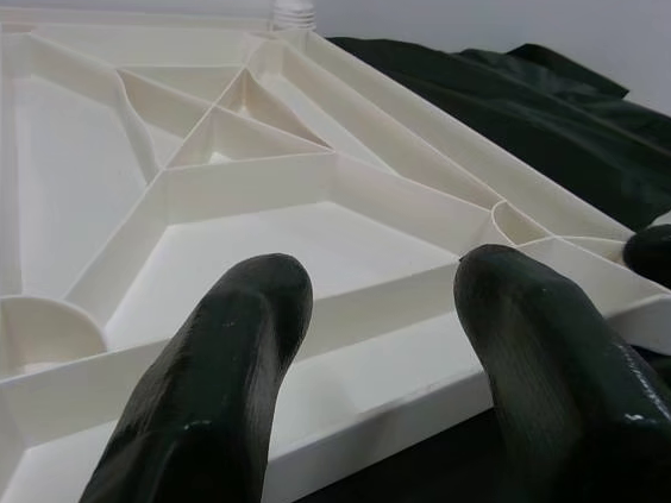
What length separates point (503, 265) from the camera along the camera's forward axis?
3.37 inches

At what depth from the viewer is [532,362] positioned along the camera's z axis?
0.069 m

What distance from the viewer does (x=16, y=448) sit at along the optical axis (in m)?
0.125

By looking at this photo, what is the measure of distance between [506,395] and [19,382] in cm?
11.3

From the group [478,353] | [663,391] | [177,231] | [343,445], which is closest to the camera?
[663,391]

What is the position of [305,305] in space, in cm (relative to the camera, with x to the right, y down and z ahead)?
(-0.6, 1.0, 9.4)

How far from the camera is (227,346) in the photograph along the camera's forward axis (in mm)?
65

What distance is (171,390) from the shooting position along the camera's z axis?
60 mm

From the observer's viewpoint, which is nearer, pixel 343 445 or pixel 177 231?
pixel 343 445

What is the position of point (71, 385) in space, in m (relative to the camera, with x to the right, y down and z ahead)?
(-0.069, 0.035, 0.127)

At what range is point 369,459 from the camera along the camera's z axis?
0.462ft

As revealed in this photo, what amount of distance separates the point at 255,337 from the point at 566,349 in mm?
42

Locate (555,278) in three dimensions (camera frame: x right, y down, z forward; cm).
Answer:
(3.5, 0.4, 7.8)

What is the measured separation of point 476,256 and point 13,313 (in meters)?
0.127

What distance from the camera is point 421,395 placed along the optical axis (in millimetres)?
134

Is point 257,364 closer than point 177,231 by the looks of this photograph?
Yes

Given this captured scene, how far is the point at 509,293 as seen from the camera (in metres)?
0.079

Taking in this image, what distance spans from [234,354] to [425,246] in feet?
0.602

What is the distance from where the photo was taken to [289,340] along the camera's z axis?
0.088 metres

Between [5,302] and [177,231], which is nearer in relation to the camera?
[5,302]

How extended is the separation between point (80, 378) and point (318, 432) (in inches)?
2.50

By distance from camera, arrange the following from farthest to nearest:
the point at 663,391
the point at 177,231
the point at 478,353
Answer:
the point at 177,231
the point at 478,353
the point at 663,391

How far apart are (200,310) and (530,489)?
54 mm
